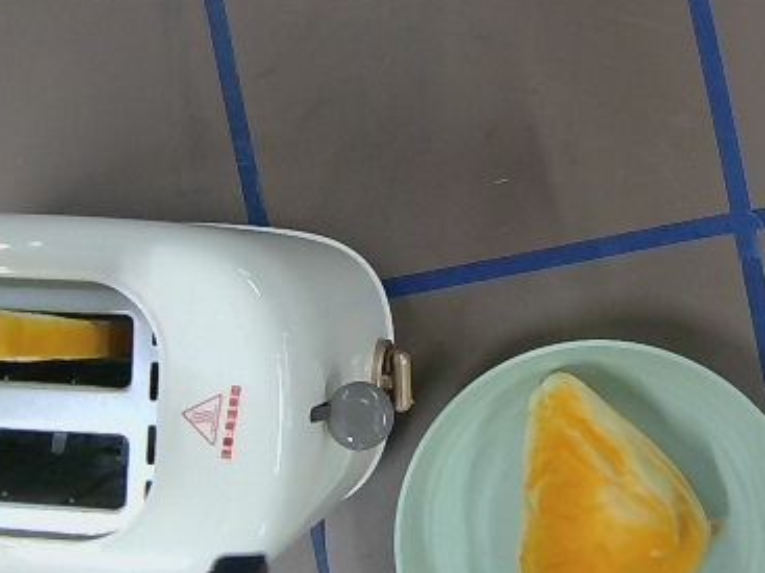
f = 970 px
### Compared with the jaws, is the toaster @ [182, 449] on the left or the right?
left

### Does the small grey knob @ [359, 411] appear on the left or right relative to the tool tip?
left

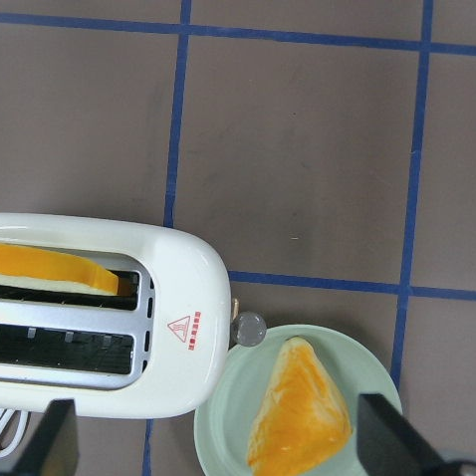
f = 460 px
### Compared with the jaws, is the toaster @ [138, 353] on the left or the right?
left

